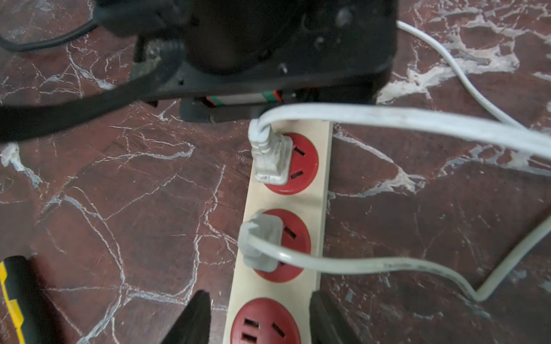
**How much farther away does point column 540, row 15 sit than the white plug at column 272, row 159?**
about 6.2 cm

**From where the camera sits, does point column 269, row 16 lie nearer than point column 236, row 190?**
yep

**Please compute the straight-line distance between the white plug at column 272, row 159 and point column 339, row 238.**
about 7.4 cm

